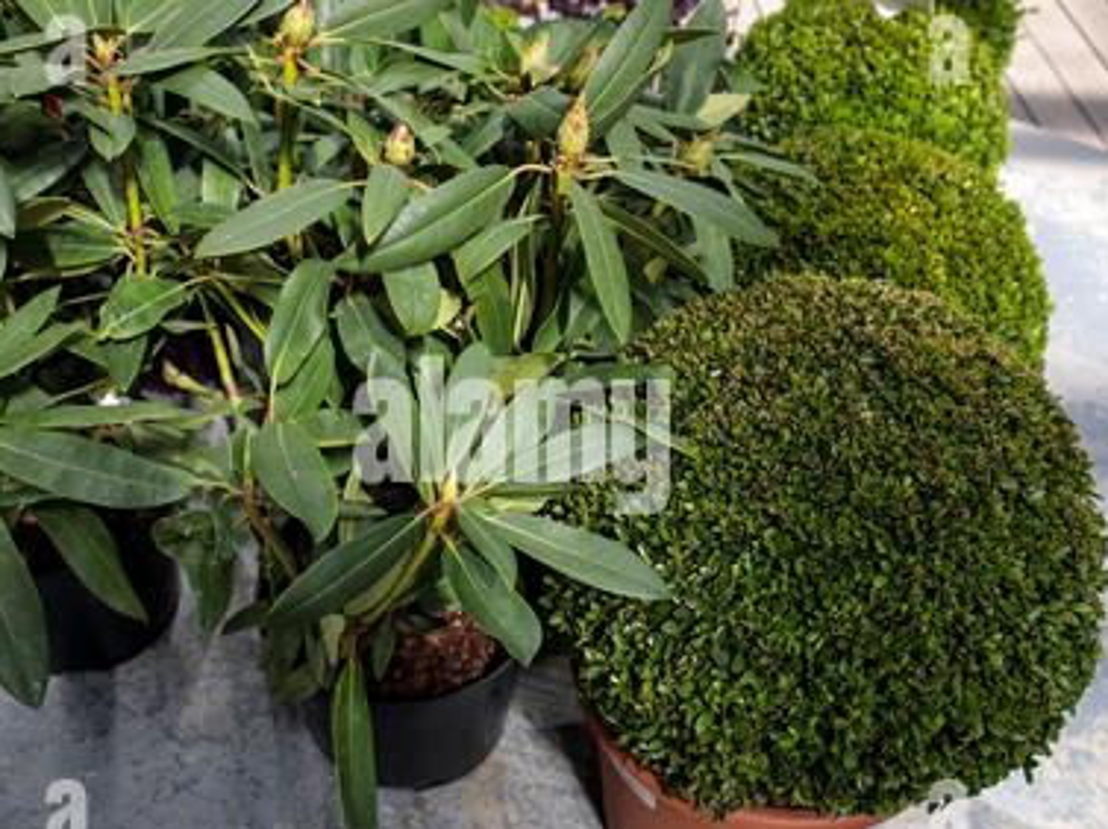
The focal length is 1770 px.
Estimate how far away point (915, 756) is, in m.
1.275
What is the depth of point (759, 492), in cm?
129.6
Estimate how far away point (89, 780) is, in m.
1.640
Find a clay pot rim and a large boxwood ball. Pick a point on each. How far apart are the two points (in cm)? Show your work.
Clay pot rim: at (736, 818), depth ≈ 135.2 cm
Large boxwood ball: at (844, 560), depth ≈ 127.7 cm
Offset across the image ≈ 21.2 cm
Depth offset = 135.2 − 127.7 = 7.5 cm
Total distance = √(offset across the image² + depth offset²) = √(21.2² + 7.5²) = 22.5 cm
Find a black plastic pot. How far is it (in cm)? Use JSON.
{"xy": [430, 730], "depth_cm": 156.7}
